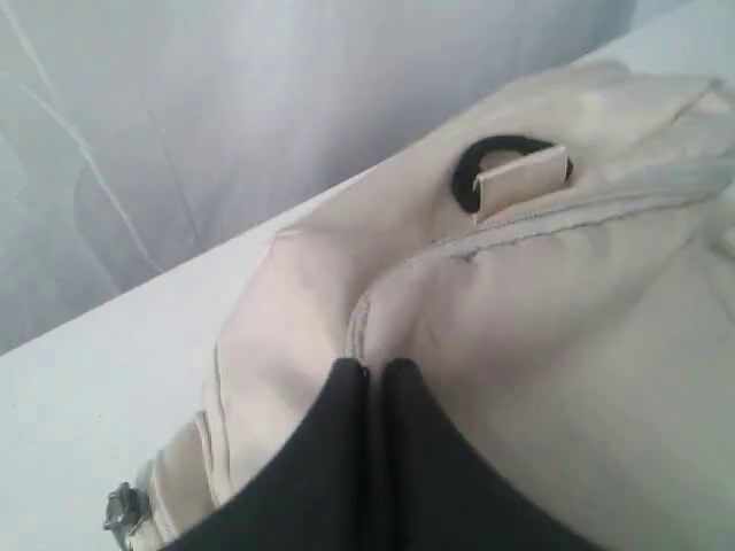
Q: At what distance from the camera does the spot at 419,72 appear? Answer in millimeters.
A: 552 millimeters
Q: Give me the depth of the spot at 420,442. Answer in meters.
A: 0.084 meters
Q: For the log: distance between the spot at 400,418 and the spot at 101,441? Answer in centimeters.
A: 32.2 centimeters
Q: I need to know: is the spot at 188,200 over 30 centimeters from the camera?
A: Yes
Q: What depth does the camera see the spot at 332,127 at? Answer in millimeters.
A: 529 millimeters
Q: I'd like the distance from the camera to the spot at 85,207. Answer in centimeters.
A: 43.9 centimeters
